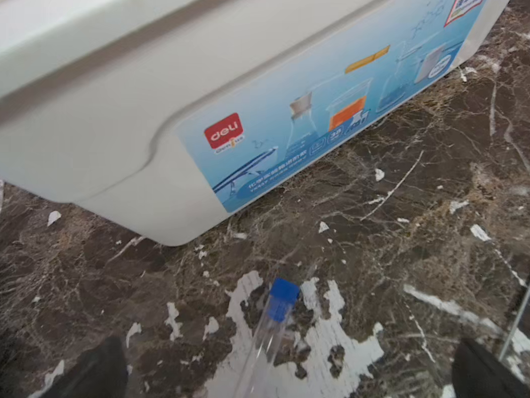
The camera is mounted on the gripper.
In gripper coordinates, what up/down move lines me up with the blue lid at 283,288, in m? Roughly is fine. 0.06 meters down
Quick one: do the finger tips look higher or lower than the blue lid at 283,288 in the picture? lower
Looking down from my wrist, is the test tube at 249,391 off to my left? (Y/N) Y
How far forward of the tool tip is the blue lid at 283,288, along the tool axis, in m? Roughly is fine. 0.08 meters
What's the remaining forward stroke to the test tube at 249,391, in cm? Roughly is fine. 5 centimeters
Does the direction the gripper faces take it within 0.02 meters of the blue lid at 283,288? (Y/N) N
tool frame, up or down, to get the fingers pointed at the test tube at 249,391 down
